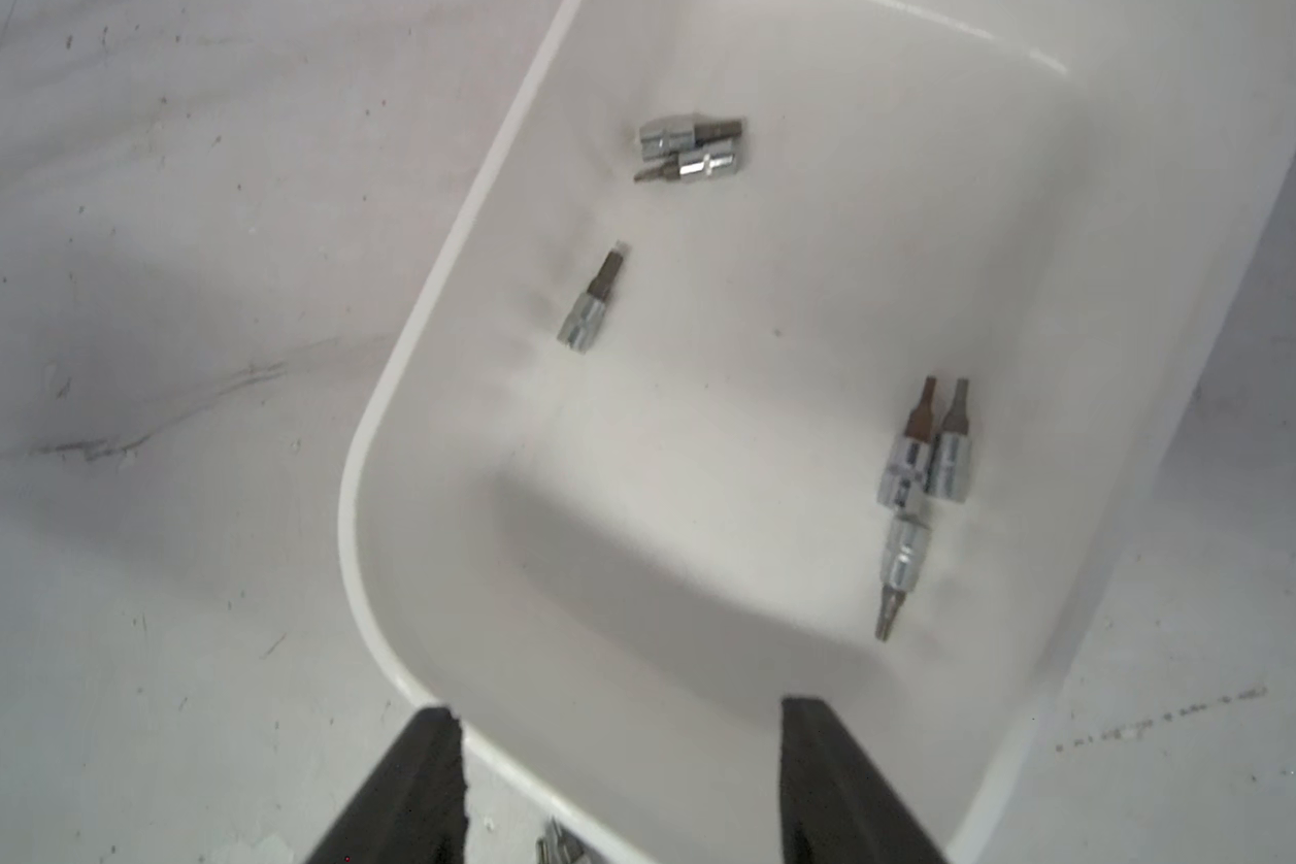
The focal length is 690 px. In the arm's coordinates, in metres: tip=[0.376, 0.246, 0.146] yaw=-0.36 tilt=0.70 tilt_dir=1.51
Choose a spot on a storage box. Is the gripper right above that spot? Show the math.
Storage box: at (976, 224)
Going straight down, the gripper lands at: (712, 606)
Gap right in the picture: about 0.083 m
Gap up in the picture: about 0.108 m
Picture right, in the arm's axes = (cos(yaw), sin(yaw)) = (cos(-0.36), sin(-0.36)) = (0.936, -0.352)
Picture up, in the arm's axes = (-sin(yaw), cos(yaw)) = (0.352, 0.936)
Move = gap right * picture right + gap up * picture up = 0.083 * (0.936, -0.352) + 0.108 * (0.352, 0.936) = (0.116, 0.072) m
New position = tip + move = (0.376, 0.246) + (0.116, 0.072) = (0.492, 0.318) m
Length of the move = sqrt(0.116^2 + 0.072^2) = 0.137 m
Lined up (within 0.02 m)? 0.137 >= 0.02, so no
